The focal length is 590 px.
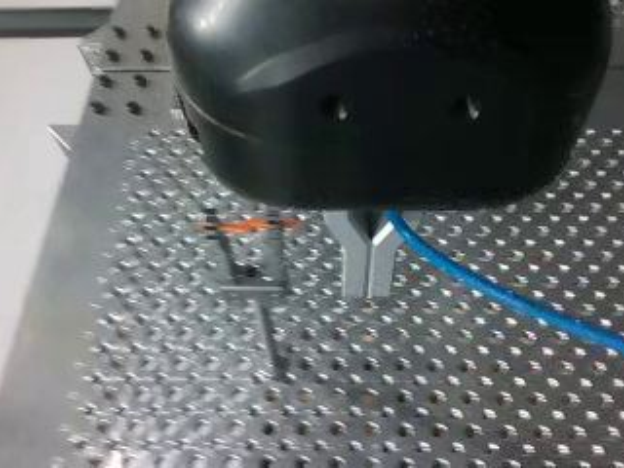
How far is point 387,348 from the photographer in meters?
0.38

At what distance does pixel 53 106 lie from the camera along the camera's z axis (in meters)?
0.55

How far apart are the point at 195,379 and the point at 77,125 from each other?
0.26 meters

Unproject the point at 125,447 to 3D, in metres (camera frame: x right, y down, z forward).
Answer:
(-0.110, 0.126, 0.350)

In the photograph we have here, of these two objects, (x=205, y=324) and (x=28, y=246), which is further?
(x=28, y=246)

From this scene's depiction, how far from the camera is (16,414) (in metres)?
0.36

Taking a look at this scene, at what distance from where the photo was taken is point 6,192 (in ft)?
1.61

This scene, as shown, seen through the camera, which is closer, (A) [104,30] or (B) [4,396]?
(B) [4,396]

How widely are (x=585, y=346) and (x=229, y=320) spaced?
0.751 ft

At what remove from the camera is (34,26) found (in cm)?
60.6

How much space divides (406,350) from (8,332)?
0.28 m

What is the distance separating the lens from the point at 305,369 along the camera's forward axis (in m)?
0.37

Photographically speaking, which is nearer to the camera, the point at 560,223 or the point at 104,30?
the point at 560,223

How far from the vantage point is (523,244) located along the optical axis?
40.9 centimetres

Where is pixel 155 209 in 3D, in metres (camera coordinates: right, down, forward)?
(-0.115, -0.018, 0.438)

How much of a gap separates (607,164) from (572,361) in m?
0.17

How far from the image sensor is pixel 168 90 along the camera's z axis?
49.9 cm
